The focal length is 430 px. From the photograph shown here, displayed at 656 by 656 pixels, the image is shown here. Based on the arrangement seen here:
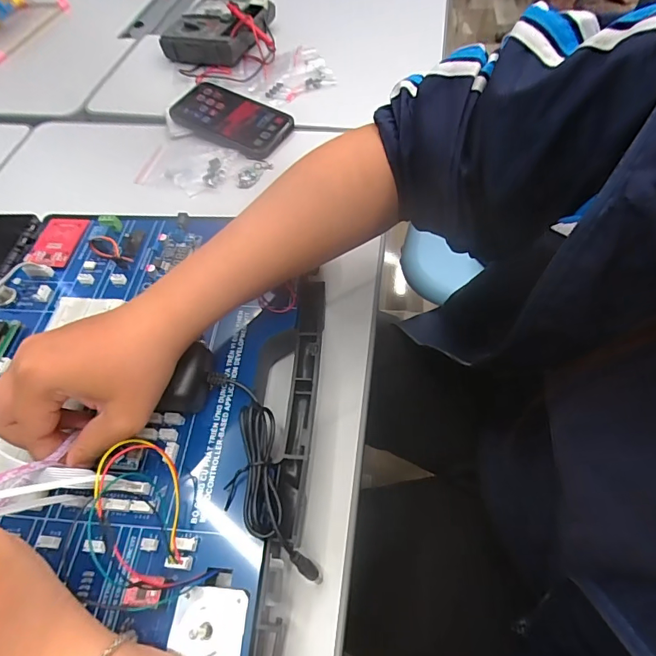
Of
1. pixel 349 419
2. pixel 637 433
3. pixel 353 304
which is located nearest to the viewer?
pixel 637 433

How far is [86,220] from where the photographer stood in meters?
0.42

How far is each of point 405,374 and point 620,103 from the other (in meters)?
0.35

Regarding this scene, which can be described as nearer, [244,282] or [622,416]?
[622,416]

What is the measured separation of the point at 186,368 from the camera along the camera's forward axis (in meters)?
0.30

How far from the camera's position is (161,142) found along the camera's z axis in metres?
0.55

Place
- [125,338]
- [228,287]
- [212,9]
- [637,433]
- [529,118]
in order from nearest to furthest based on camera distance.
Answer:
[637,433]
[529,118]
[125,338]
[228,287]
[212,9]

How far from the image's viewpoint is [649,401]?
19.8 cm

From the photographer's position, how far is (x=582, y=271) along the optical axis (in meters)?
0.20

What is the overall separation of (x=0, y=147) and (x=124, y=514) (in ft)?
1.99

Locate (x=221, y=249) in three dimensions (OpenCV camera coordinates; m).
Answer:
(-0.071, -0.052, 0.285)

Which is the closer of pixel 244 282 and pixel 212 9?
pixel 244 282

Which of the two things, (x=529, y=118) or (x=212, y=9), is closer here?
(x=529, y=118)

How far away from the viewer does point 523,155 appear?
231mm

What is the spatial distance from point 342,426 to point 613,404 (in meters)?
0.19

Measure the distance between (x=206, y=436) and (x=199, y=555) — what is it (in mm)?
75

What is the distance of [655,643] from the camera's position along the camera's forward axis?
15.8 centimetres

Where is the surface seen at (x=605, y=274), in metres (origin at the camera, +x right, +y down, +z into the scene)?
(0.124, -0.024, 0.192)

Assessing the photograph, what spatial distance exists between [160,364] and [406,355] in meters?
0.32

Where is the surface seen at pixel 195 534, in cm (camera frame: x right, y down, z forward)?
(-8.4, 13.0, 27.0)

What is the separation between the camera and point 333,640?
0.873 ft

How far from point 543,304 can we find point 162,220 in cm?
34.9

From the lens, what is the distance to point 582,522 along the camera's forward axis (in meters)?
0.22
